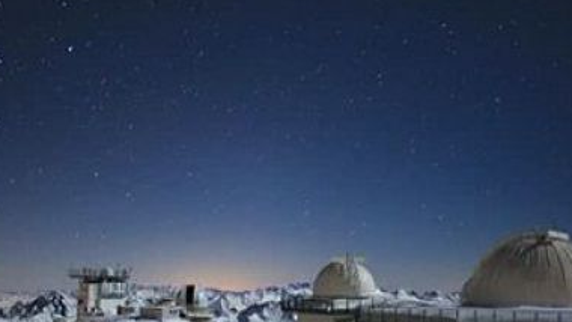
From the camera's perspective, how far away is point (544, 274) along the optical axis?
73.0ft

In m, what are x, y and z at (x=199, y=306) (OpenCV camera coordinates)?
(-9.03, 15.21, 63.80)

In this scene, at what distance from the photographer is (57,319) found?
2872 inches

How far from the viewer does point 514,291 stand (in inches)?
886

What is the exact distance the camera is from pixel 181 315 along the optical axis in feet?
190

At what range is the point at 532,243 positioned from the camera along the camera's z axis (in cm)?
2364

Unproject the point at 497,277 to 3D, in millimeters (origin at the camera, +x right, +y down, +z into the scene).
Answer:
(7710, 4341, 23142)

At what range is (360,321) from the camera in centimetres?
2607

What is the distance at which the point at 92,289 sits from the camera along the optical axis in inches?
3045

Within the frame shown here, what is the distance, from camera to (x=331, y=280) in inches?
1287

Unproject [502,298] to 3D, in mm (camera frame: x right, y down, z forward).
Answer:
(7726, 5014, 22666)

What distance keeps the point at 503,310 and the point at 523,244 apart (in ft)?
11.1

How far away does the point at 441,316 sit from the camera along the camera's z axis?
896 inches
